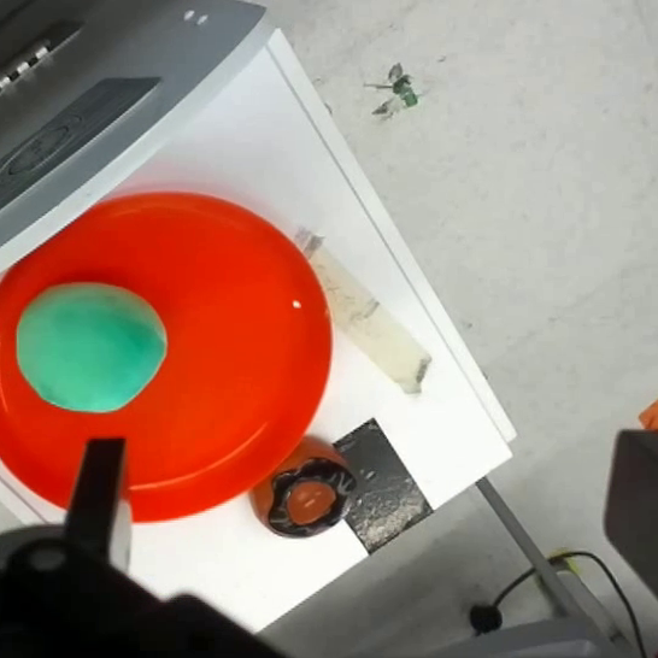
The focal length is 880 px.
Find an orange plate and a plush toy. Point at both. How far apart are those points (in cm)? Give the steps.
Orange plate: pixel (246, 340), depth ≈ 46.4 cm
Plush toy: pixel (89, 348), depth ≈ 39.0 cm
Difference in the image plane ≈ 7.2 cm
Depth difference = 46.4 - 39.0 = 7.4 cm
Total distance = √(difference in the image plane² + depth difference²) = √(7.2² + 7.4²) = 10.3 cm
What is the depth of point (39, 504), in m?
0.48
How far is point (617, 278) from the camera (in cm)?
149.2
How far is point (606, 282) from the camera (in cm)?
149.2
